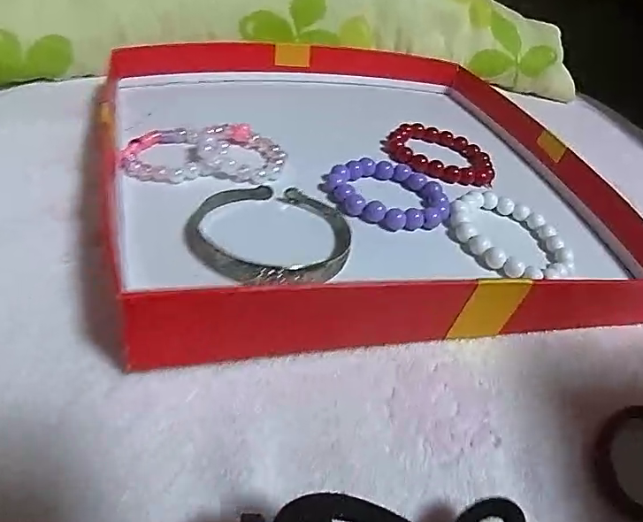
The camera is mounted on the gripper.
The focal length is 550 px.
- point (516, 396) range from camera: 17.9 cm
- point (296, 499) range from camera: 12.7 cm
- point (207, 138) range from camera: 27.3 cm
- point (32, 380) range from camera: 15.1 cm
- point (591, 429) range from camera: 17.4 cm
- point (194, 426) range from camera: 14.9 cm
